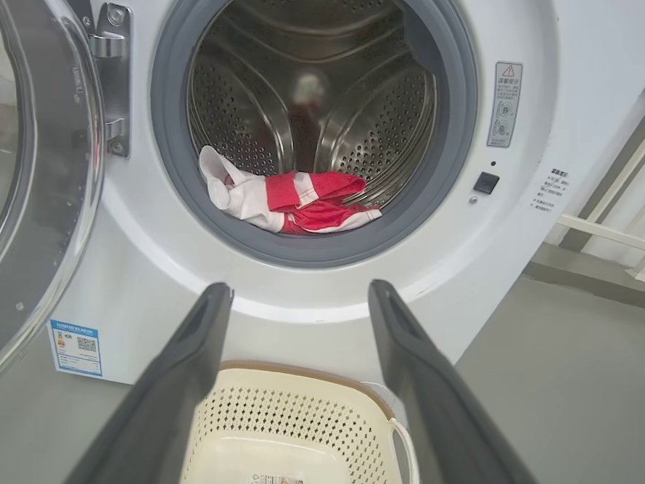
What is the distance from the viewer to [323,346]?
0.484m

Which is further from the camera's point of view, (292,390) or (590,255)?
(590,255)

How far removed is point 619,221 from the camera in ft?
4.381

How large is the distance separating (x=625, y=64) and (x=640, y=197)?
1302 millimetres

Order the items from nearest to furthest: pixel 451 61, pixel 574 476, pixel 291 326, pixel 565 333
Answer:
pixel 451 61 → pixel 291 326 → pixel 574 476 → pixel 565 333

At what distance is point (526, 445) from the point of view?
2.283 ft

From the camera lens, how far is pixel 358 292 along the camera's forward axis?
0.457 meters

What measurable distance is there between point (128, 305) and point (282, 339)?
207mm

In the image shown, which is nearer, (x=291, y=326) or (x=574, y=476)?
(x=291, y=326)

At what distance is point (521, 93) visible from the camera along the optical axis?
349mm

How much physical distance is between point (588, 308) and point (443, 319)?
1.194 metres

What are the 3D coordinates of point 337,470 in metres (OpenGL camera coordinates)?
(0.023, -0.348, -0.516)

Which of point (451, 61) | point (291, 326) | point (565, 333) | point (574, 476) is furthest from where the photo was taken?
point (565, 333)

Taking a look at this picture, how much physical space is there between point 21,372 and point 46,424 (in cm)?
9.7

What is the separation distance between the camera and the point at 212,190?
15.90 inches

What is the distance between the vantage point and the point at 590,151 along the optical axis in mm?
351

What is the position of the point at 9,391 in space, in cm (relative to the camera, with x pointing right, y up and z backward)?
(-42.9, -20.5, -43.3)

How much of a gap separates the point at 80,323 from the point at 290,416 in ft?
1.072

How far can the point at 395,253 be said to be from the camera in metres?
0.434

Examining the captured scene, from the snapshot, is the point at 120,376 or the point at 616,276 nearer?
the point at 120,376

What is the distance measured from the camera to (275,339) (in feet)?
1.598

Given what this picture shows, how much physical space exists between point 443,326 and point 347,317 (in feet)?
0.403

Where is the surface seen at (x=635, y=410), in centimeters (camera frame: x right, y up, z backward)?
(82.3, -44.2, -92.0)
